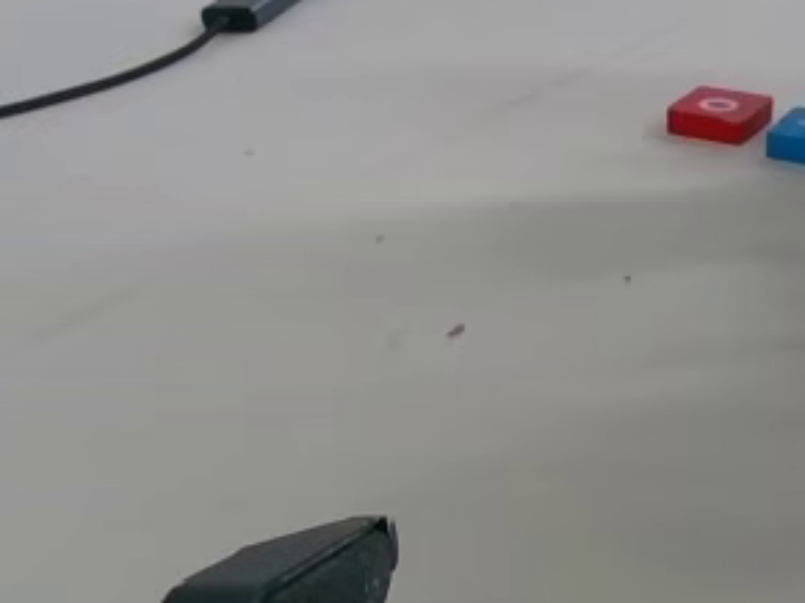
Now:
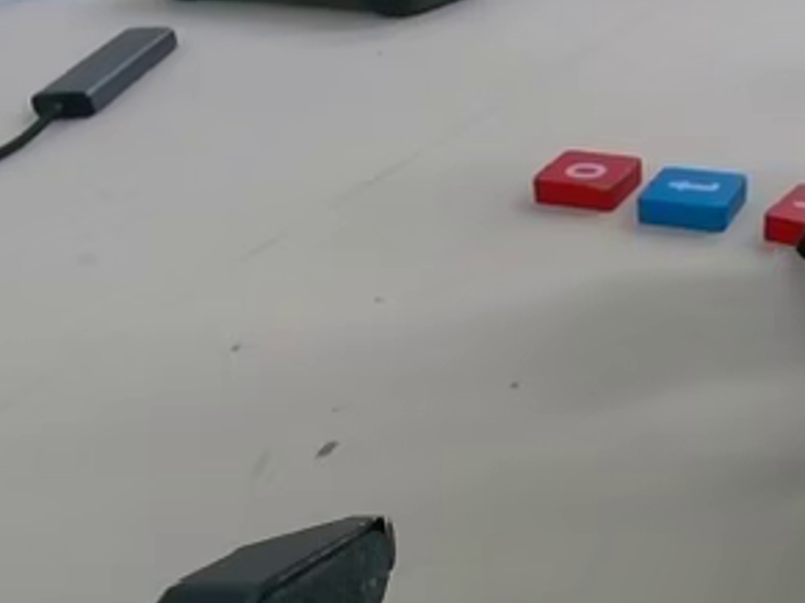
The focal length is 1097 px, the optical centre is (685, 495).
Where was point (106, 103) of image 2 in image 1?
[268, 20]
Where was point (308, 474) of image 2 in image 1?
[438, 352]
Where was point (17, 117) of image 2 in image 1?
[187, 28]
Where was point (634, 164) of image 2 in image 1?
[766, 102]
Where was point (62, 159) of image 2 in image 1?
[223, 68]
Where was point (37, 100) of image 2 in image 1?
[206, 13]
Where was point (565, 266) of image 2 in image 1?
[692, 190]
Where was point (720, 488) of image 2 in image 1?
out of view
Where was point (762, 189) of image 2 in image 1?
out of view
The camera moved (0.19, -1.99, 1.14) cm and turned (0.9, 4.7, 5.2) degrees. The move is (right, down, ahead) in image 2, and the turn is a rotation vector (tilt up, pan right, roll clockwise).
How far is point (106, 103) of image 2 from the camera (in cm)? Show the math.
In image 1: (268, 20)
Lens distortion: too large to triangulate
Depth by eye ≈ 47.6 cm
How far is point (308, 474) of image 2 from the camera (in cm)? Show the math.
In image 1: (438, 352)
Lens distortion: small
Without the rotation = (438, 352) rotated by (-0.9, -4.7, -5.2) degrees = (331, 394)
Shift in y = 394 − 474 = -80 px
Pixels from centre = 394 − 495 = -101 px
Depth = (focal length × move down − pixels from centre × move ahead) ÷ shift = (1097 × (-1.99) − (-101) × 1.14) ÷ (-80) = (-2183.03 − (-115.14)) ÷ (-80) = -2067.89 ÷ (-80) = 25.8 cm
